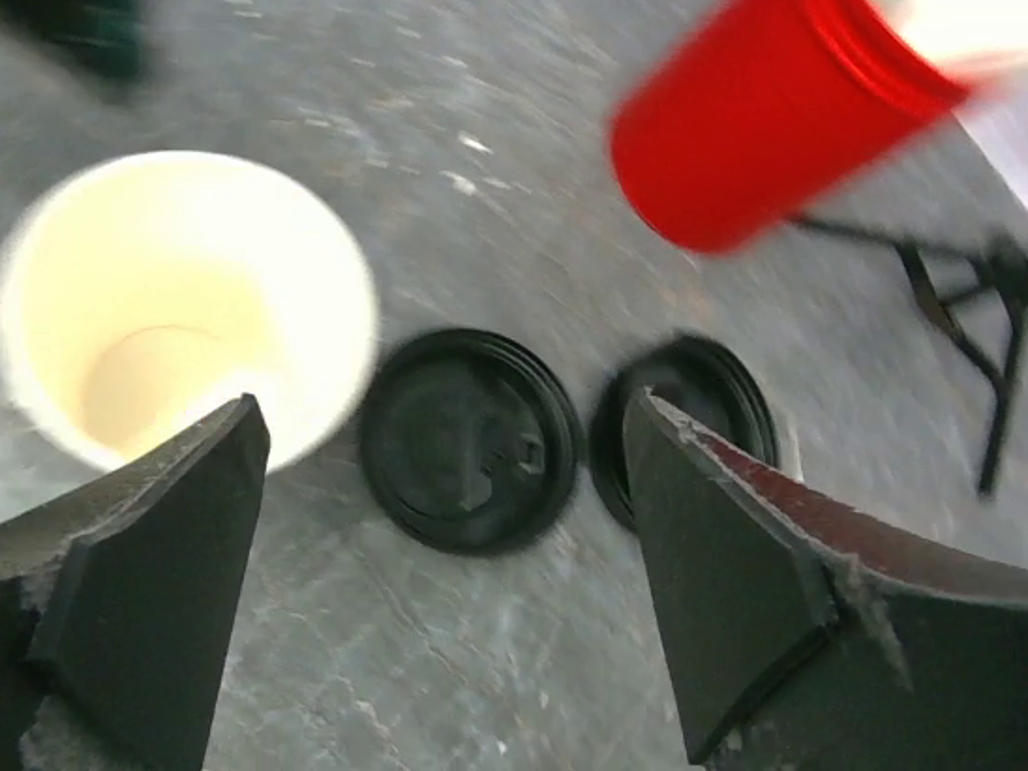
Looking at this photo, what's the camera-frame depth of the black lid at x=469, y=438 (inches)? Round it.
13 in.
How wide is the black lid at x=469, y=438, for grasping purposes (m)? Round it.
0.09 m.
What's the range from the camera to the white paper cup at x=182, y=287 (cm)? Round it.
25 cm.
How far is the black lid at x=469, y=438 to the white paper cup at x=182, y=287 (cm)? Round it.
13 cm.
